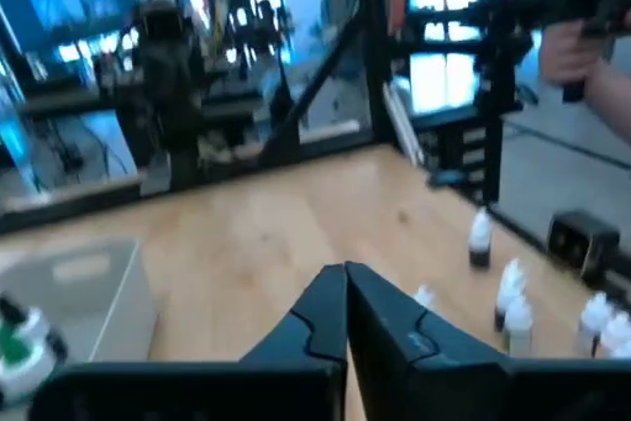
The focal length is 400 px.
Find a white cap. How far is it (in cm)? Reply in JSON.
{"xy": [518, 311], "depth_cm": 29.3}
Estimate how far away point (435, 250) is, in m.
0.444
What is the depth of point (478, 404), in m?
0.041
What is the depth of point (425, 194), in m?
0.565
